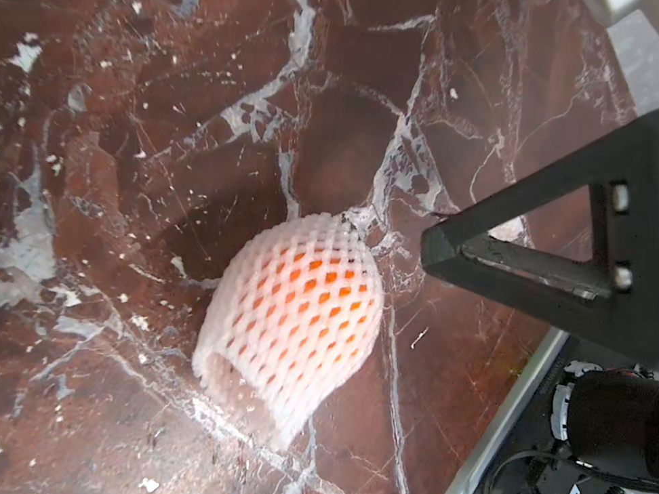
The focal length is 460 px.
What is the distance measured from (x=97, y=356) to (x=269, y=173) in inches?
4.49

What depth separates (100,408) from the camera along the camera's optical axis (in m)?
0.184

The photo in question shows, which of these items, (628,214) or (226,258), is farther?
(226,258)

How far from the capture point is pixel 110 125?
0.632 ft

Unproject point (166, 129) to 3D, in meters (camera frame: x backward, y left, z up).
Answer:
(-0.206, 0.075, 0.050)

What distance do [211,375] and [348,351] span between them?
0.055m

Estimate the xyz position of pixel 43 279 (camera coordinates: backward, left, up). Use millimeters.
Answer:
(-175, 116, -12)

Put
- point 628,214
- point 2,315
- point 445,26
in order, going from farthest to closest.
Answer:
1. point 445,26
2. point 2,315
3. point 628,214

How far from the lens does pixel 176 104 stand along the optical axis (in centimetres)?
20.9

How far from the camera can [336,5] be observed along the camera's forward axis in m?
0.263

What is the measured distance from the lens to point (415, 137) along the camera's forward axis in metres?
0.291

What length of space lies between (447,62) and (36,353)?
11.08 inches

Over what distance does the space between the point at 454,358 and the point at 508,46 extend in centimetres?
21.3

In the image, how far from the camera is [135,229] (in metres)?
0.196

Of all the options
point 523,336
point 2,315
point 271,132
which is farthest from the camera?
point 523,336

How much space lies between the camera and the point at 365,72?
27.2cm

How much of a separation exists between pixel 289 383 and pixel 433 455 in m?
0.158

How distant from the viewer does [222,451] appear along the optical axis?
0.212 metres

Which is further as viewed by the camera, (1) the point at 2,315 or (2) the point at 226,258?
(2) the point at 226,258

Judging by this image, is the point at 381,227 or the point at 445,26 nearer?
the point at 381,227

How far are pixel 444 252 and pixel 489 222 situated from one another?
1.9 cm

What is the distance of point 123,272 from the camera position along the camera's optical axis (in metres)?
0.192

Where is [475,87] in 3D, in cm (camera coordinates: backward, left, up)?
(-32.3, -9.8, 10.1)
